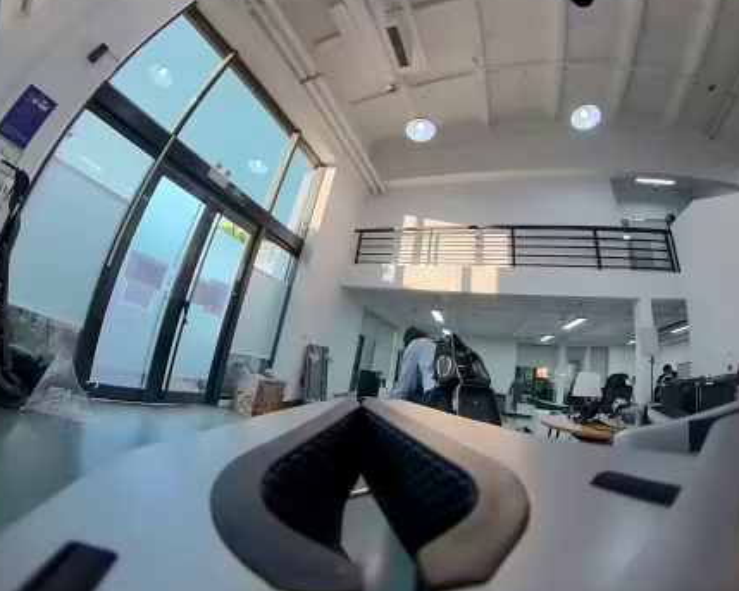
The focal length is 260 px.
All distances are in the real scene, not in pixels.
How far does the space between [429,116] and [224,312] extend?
5.637 metres

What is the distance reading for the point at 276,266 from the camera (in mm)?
4077

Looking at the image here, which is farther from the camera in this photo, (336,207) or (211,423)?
(336,207)

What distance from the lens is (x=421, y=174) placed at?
5411 mm

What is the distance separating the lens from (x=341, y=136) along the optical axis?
445.9 cm

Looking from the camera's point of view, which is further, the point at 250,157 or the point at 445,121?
the point at 445,121

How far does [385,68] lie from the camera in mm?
3369

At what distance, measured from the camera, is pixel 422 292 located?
4.905m

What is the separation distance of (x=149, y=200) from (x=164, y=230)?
35.8 centimetres

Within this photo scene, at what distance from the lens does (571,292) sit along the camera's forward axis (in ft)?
12.759

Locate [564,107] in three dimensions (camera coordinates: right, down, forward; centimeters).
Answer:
(426.8, -396.7, 411.6)

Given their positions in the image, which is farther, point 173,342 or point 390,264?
point 390,264

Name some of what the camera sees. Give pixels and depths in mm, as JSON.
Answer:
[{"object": "balcony railing", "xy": [517, 245], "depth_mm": 4481}]

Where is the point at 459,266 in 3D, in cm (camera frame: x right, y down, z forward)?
(165.1, -52.8, 467.5)

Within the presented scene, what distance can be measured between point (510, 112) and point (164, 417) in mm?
7783

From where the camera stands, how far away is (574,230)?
13.577 feet

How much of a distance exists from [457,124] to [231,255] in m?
5.455

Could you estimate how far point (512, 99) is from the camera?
427.0 cm
